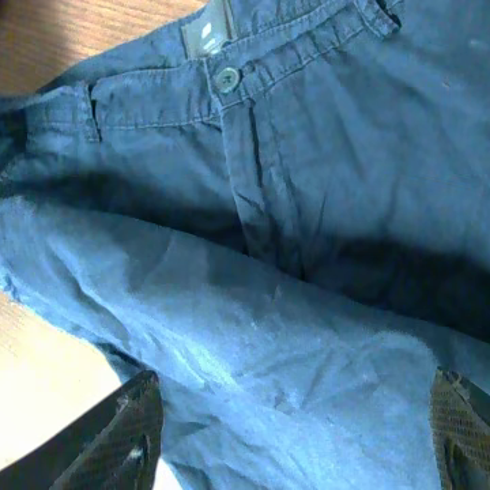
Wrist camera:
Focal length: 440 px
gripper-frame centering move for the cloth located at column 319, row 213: 1.5 centimetres to the right, 2.2 centimetres down
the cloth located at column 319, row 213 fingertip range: 17.9 centimetres
